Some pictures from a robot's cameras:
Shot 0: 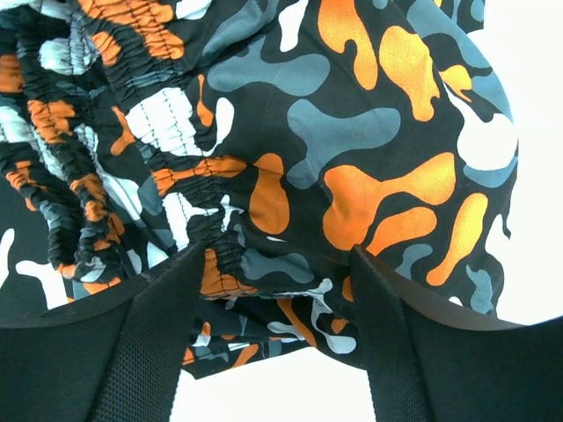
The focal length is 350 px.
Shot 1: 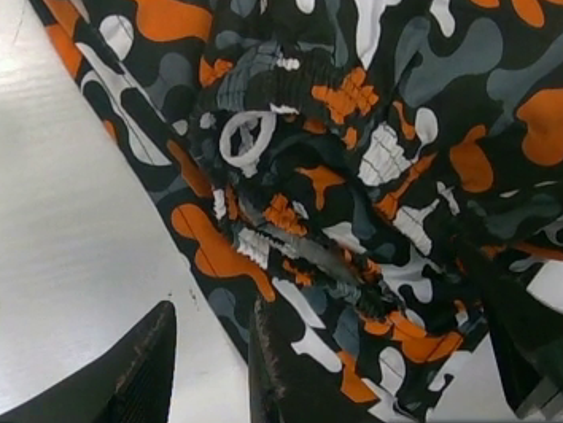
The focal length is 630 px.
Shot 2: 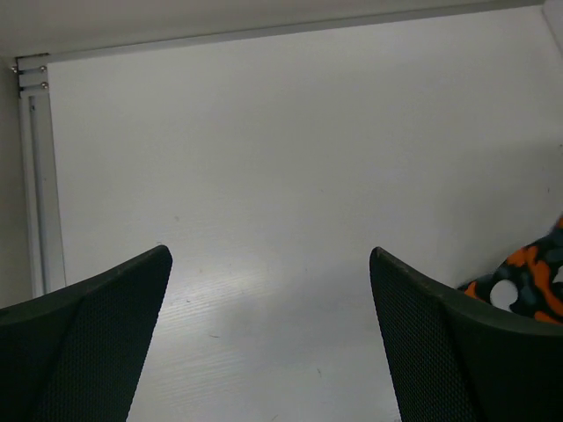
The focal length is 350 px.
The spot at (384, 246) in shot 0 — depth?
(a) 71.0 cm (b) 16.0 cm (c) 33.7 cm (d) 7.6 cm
b
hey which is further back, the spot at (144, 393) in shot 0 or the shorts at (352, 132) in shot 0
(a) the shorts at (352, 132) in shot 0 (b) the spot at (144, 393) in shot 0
a
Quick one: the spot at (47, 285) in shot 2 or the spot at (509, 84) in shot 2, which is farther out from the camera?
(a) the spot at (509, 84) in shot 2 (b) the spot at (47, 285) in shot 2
a
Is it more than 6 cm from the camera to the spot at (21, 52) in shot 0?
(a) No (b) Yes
b
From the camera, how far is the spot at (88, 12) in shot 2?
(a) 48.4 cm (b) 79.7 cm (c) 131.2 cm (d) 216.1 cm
a
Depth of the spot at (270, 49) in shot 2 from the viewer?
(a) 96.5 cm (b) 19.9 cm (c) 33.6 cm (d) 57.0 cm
d
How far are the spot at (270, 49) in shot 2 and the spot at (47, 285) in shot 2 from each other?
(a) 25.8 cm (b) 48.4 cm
b
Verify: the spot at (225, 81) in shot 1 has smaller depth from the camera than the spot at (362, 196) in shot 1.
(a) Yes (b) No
a
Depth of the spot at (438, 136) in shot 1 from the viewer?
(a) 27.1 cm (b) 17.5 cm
a
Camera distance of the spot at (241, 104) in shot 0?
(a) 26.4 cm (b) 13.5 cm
b
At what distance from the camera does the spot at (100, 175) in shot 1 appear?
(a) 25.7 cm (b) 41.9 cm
a
